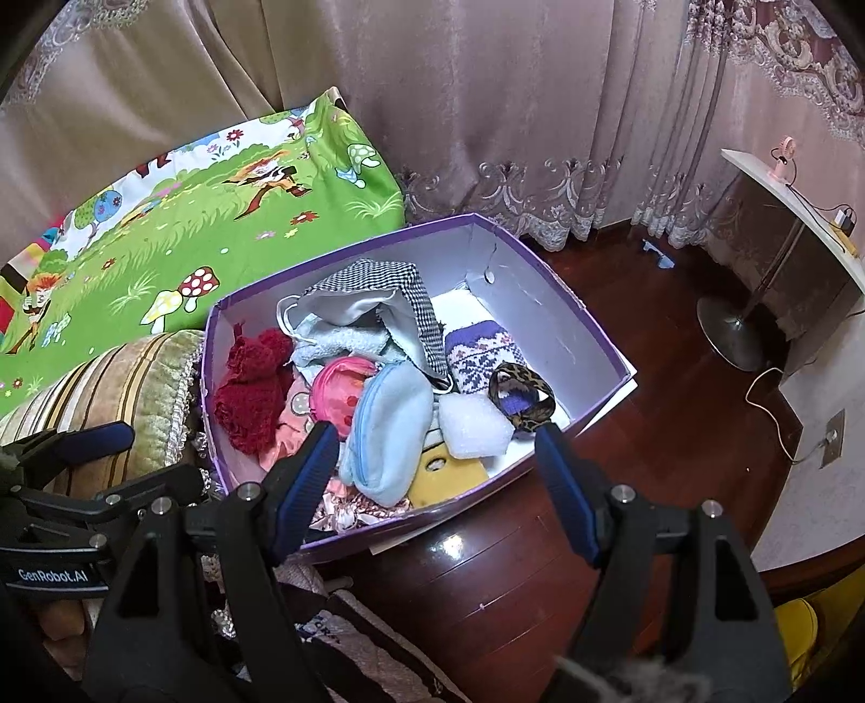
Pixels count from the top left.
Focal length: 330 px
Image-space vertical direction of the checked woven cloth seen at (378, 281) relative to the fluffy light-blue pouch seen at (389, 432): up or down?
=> up
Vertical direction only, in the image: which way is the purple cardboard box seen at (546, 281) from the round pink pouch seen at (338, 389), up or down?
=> up
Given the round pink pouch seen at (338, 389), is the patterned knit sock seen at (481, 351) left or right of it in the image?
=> right
